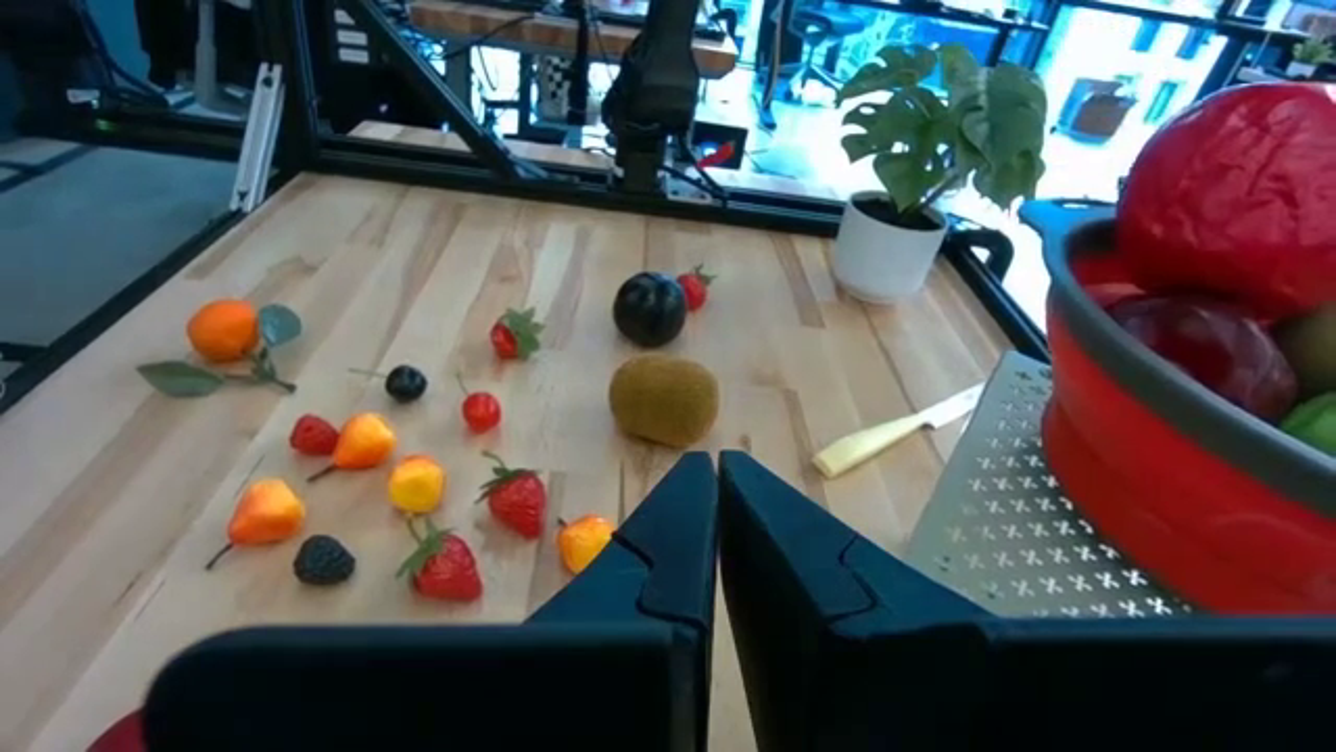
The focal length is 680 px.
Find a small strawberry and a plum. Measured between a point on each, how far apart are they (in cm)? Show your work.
Small strawberry: pixel (443, 567), depth ≈ 32.5 cm
Plum: pixel (1199, 331), depth ≈ 21.7 cm
Gap across the image ≈ 29.8 cm
Depth gap = 32.5 - 21.7 = 10.8 cm
Straight-line distance = √(gap across the image² + depth gap²) = √(29.8² + 10.8²) = 31.7 cm
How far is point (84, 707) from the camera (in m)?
0.274
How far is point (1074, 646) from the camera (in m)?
0.035
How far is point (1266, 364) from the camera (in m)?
0.210
